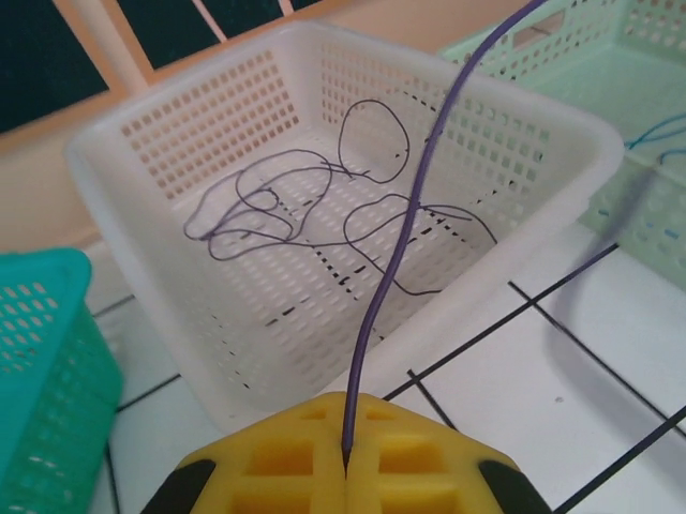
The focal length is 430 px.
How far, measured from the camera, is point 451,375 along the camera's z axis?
27.3cm

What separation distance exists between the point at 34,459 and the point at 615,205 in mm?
373

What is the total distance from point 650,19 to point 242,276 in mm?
486

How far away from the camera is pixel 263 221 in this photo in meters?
0.391

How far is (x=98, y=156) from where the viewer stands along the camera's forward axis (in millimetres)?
358

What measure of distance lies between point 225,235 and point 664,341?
1.114ft

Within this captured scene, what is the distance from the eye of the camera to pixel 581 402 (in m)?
0.248

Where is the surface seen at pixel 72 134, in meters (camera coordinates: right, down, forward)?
(-0.251, -0.117, 0.392)

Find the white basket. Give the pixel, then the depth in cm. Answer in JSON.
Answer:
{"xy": [193, 84], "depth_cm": 39.3}

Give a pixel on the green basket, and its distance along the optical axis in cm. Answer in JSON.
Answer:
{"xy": [634, 225], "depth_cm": 28.3}

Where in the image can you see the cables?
(279, 213)

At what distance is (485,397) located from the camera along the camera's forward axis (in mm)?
260

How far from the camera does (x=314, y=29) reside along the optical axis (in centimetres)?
40.5

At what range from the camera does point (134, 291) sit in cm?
22.7

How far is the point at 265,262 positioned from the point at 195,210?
0.110 m

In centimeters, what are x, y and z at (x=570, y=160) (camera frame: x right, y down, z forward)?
(13.6, -5.9, 25.0)

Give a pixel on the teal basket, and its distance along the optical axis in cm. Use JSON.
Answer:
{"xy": [44, 364], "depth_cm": 20.9}

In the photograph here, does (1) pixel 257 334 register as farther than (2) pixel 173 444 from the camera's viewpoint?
Yes

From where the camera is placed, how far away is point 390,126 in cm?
37.4

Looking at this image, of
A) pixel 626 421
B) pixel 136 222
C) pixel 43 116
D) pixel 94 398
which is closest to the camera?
pixel 626 421

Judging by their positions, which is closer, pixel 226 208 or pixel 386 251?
pixel 386 251
